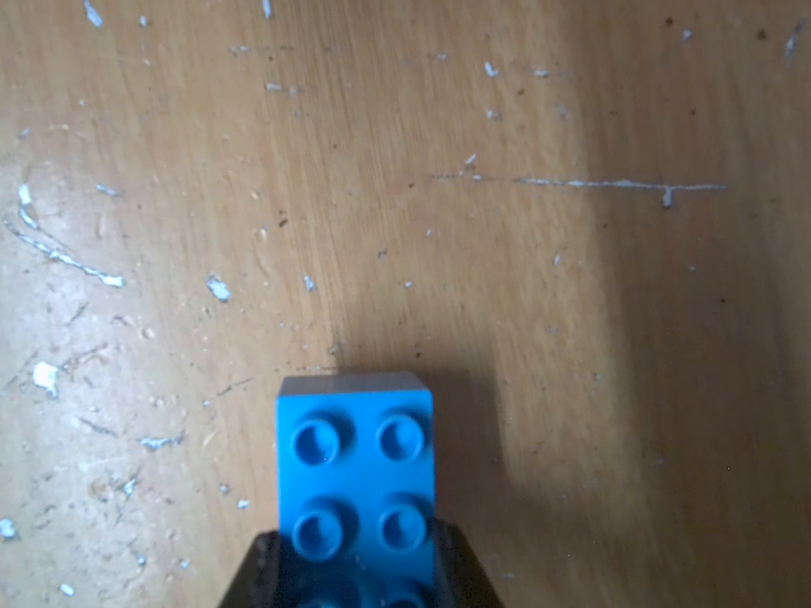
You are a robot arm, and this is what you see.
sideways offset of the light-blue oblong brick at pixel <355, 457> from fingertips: Right: 2mm.
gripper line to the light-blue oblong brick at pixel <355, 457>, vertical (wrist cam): Up: 24mm.
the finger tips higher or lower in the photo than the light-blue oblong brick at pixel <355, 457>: Lower.
